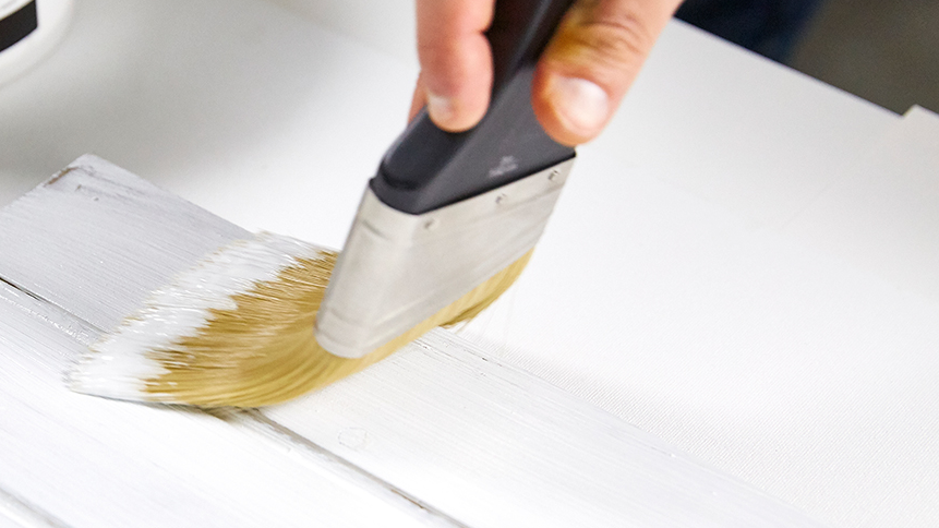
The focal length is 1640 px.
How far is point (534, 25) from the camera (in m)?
0.385
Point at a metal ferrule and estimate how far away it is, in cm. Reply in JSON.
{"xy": [428, 260], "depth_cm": 40.6}
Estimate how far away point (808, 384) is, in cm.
50.3
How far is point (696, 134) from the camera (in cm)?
59.9
